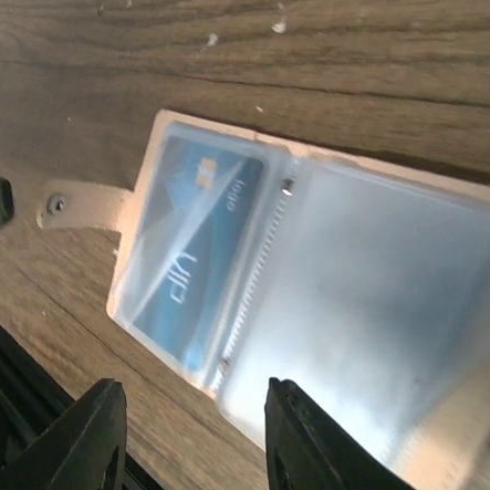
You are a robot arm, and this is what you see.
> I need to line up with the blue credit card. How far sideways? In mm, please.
left 7
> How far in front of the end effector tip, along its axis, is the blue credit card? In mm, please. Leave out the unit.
79
